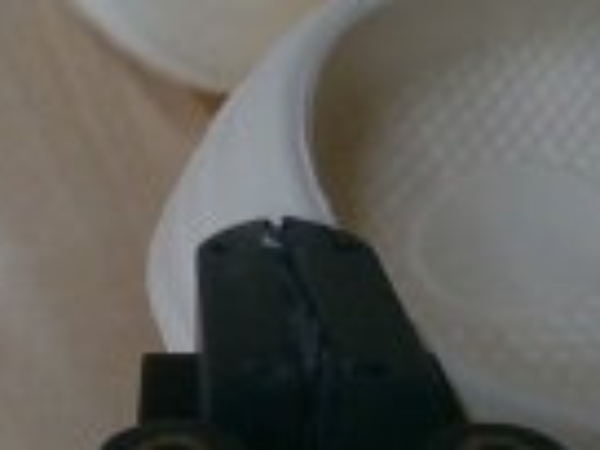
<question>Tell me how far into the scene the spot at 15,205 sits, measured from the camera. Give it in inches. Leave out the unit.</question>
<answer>6.6</answer>
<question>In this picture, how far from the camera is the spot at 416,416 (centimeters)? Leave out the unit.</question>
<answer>7.9</answer>
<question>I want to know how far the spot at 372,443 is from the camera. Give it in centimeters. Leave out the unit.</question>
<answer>7.9</answer>
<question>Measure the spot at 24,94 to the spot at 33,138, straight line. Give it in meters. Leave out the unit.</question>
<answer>0.010</answer>
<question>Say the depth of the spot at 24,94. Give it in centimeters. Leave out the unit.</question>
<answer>17.9</answer>
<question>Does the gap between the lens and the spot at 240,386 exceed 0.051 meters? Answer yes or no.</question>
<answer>Yes.</answer>
